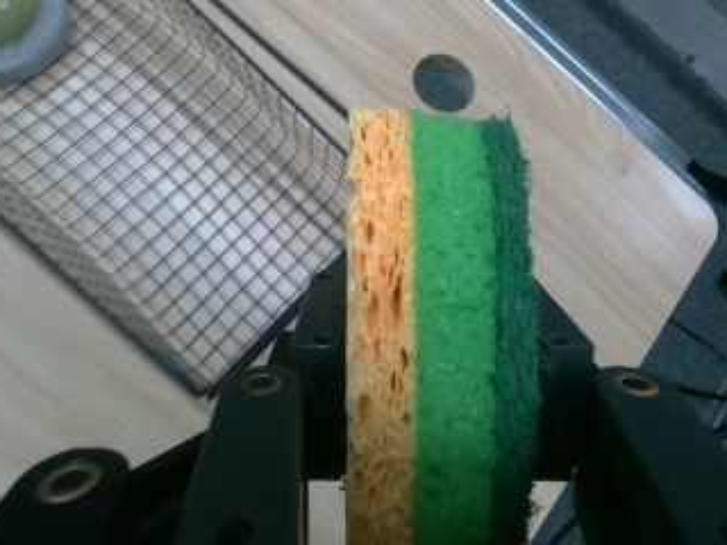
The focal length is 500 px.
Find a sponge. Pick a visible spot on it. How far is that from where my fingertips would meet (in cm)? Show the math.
Where the fingertips would meet: at (415, 300), depth ≈ 11.2 cm
Sponge: at (441, 289), depth ≈ 6.8 cm
Ahead = object depth - fingertip depth = 6.8 - 11.2 = -4.4 cm
Right of the fingertips ≈ 0.0 cm
Down from the fingertips ≈ -0.4 cm
Straight-line distance = sqrt(ahead^2 + right^2 + down^2) = sqrt((-4.4)^2 + 0.0^2 + (-0.4)^2) = 4.4 cm
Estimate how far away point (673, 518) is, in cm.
4.8
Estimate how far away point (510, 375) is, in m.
0.066
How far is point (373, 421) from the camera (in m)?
0.067
